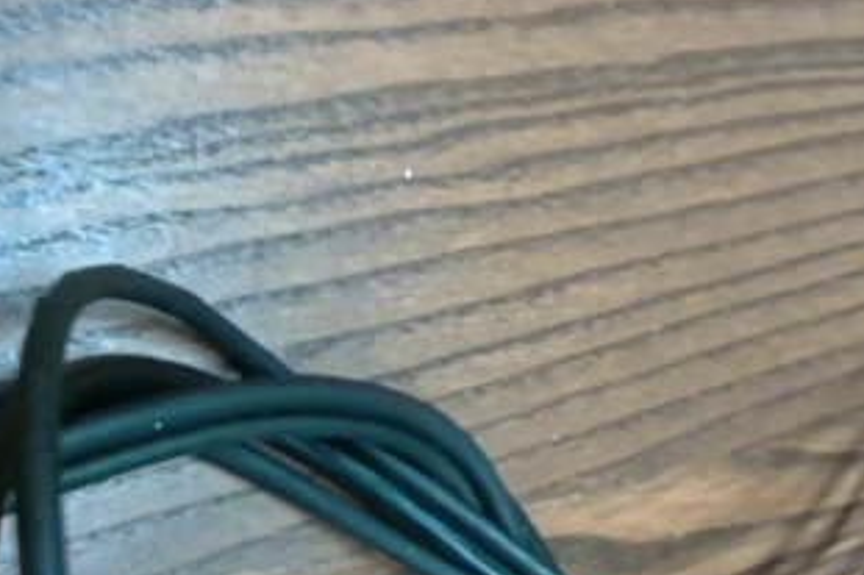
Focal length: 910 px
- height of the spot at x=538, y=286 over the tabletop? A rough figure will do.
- About 0 inches
